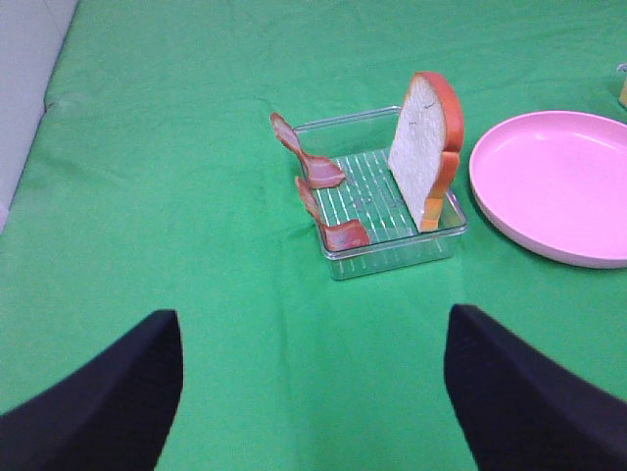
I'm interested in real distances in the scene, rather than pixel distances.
The estimated distance from the spot at pixel (467, 154) to the spot at pixel (269, 372) is 33.6 cm.
The estimated distance from the spot at pixel (77, 241) to the spot at pixel (51, 58) is 38.9 cm.
The estimated distance from the spot at pixel (501, 73) to the spot at pixel (52, 346) is 62.8 cm.
